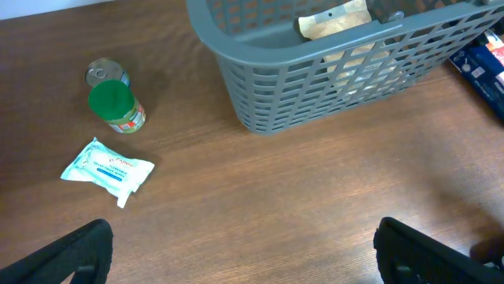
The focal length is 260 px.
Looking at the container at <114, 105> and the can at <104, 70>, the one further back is the can.
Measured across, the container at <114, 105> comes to 2.4 inches.
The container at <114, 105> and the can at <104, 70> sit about 5.1 inches from each other.
